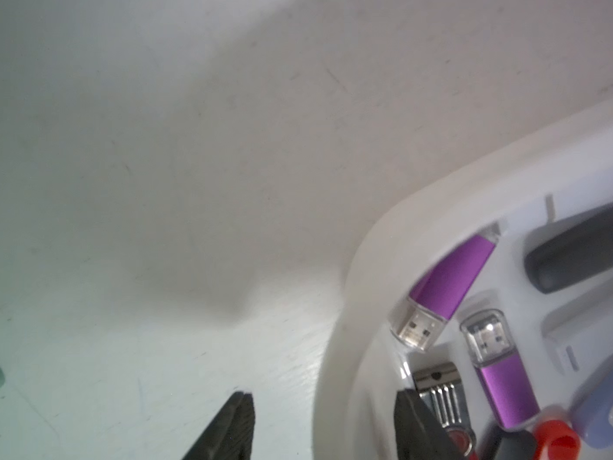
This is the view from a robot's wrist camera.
Which sits closer to the camera, the spot at pixel (295,238) or the spot at pixel (94,422), in this frame? -> spot at pixel (295,238)
How far is it from the spot at pixel (119,238) over to the spot at pixel (591,442)? Answer in inches. Digits only. -> 8.4
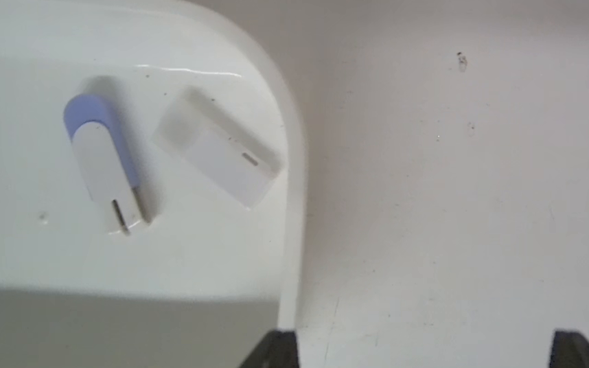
How far is it from the spot at pixel (26,11) over to the spot at pixel (462,187)? Answer in inches. Digits only. -> 8.2
